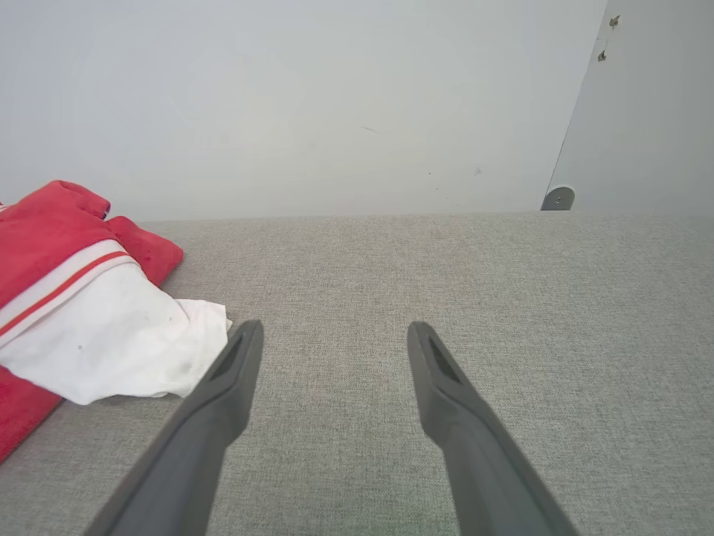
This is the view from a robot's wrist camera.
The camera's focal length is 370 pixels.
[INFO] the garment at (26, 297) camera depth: 6.9 in
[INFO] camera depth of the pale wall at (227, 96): 18.0 in
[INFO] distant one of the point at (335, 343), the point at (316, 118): The point at (316, 118)
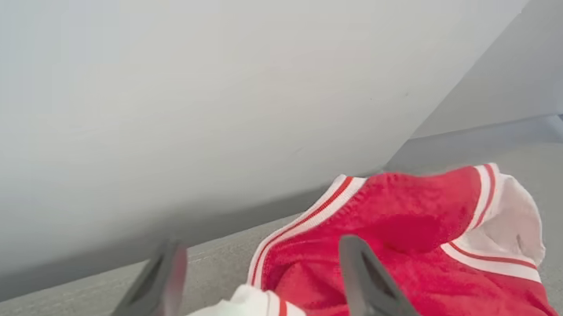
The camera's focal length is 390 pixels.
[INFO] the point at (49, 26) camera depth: 8.5 in
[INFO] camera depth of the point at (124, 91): 10.7 in
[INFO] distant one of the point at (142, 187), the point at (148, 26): The point at (142, 187)
